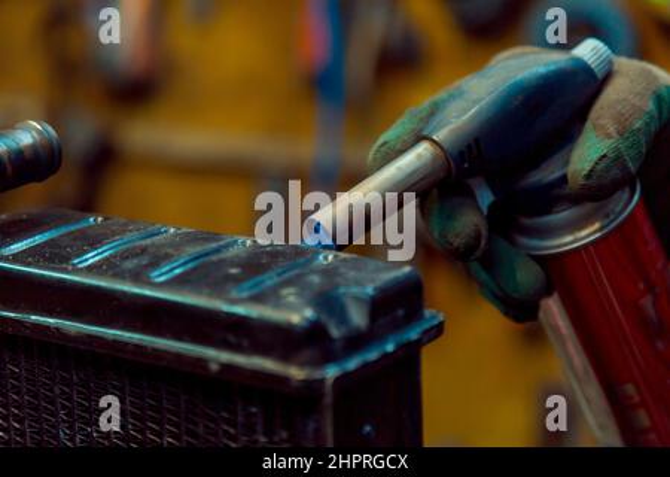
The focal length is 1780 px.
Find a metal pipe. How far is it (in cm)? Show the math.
Pixel: (380, 182)
Edges: (307, 242), (442, 151)
Size in pixels = √((442 - 307)² + (242 - 151)²) = 163 px
Physical size ≈ 7.5 cm
Distance = focal length × physical size / size in pixels = 1780 × 7.5 / 163 = 81.9 cm
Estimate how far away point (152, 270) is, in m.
0.763
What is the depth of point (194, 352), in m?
0.734
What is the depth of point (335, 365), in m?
0.718
